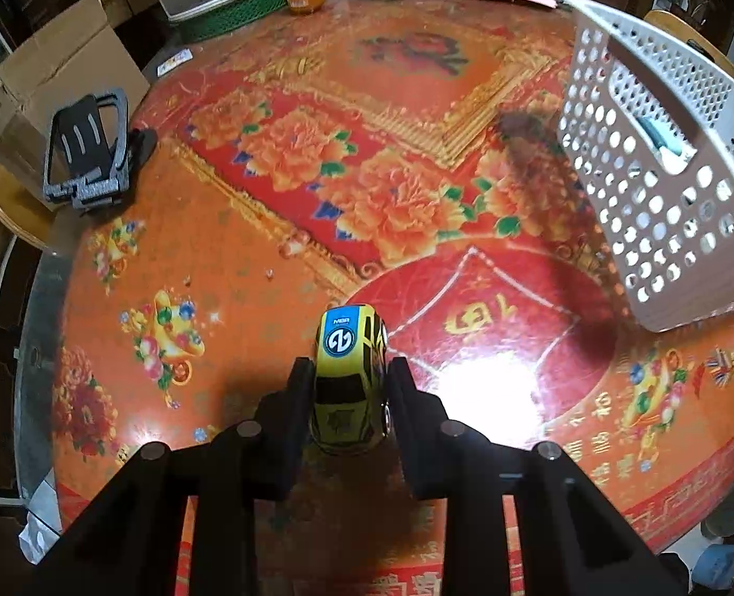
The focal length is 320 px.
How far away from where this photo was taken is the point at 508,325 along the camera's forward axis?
6.83 inches

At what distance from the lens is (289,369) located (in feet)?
0.579

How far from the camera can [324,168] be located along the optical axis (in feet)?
0.740

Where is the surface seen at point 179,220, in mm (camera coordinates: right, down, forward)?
(-151, -61, 223)

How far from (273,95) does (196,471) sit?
1.071 feet

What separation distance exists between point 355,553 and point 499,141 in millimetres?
299

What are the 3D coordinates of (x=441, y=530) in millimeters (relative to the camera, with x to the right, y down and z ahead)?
(42, 125, 138)

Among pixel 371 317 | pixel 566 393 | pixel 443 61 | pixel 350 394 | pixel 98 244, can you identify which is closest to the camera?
pixel 350 394

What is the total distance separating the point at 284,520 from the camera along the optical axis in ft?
0.478

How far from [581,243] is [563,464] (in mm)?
178

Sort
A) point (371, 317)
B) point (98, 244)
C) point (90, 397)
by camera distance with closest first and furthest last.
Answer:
point (371, 317), point (90, 397), point (98, 244)

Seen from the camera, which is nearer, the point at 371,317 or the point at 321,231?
the point at 371,317

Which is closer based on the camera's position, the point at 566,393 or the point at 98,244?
the point at 566,393

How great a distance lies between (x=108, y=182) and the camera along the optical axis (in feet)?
0.668

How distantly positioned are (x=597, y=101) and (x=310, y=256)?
0.213m

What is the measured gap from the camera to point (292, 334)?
184 mm

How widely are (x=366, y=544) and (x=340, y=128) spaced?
294 mm

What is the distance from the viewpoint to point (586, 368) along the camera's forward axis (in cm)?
15.8

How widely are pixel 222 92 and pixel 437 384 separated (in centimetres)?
36.5

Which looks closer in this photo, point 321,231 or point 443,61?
point 321,231

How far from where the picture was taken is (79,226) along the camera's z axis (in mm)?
243

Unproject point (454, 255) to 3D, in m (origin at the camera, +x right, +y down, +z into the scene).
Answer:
(0.054, -0.025, 0.191)

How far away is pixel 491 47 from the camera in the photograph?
280 mm
